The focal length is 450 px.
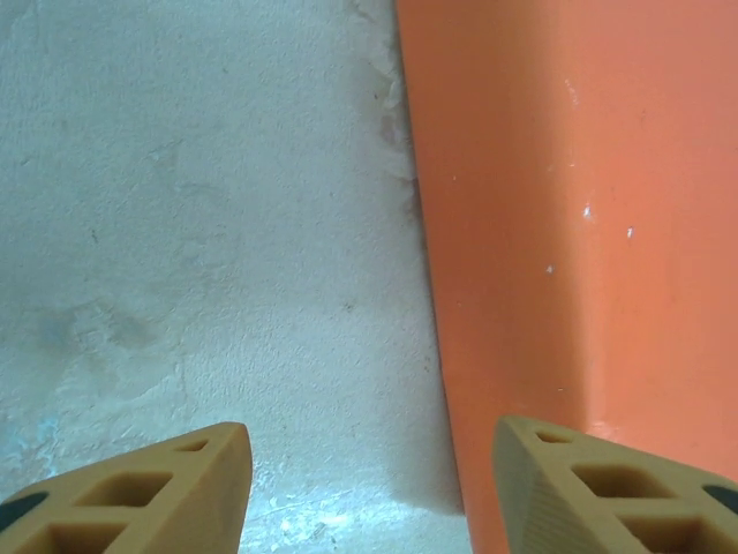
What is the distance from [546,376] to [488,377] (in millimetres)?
27

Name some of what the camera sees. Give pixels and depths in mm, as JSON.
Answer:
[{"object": "orange paper", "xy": [577, 231], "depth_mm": 118}]

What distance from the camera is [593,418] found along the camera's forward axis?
120mm

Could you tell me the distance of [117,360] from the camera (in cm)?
13.8

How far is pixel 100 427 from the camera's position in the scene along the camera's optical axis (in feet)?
0.447

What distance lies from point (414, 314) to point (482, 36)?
101mm

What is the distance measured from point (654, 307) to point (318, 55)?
0.140 metres

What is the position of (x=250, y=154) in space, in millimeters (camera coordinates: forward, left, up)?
(155, 39, 41)

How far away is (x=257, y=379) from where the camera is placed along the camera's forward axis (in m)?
0.156

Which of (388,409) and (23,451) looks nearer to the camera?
(23,451)

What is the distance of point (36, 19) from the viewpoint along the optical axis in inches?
5.08

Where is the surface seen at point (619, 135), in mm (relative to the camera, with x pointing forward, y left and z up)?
(127, -73, 39)

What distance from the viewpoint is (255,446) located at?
15.6 centimetres

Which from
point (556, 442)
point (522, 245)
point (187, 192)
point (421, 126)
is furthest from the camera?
point (421, 126)

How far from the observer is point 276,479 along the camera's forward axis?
0.522 feet

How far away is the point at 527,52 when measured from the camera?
12.1cm

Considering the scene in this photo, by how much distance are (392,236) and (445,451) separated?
0.094m

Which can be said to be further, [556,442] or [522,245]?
[522,245]
